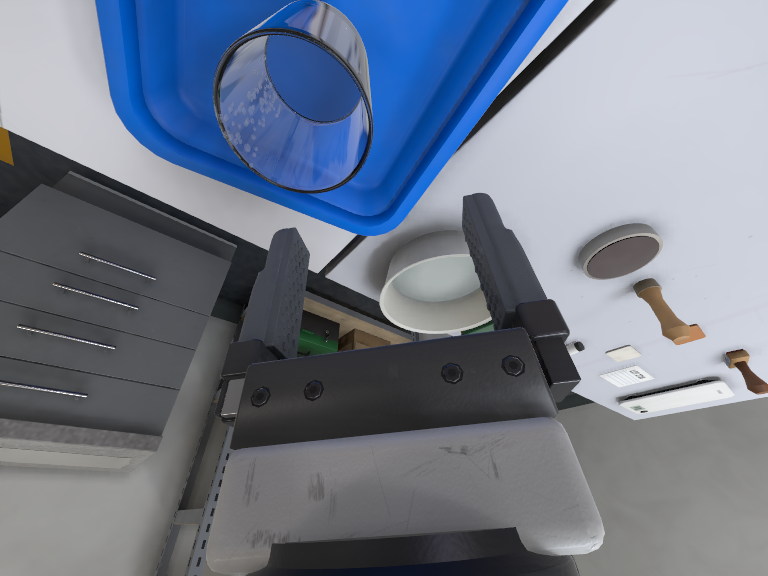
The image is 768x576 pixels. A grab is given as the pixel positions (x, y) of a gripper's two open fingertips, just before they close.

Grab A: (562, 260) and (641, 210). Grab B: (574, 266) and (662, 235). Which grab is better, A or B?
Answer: B

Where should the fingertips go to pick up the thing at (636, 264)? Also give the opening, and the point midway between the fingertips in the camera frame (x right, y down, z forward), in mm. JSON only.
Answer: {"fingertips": [[576, 268], [661, 229]], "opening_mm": 90, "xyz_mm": [279, -45, 360]}

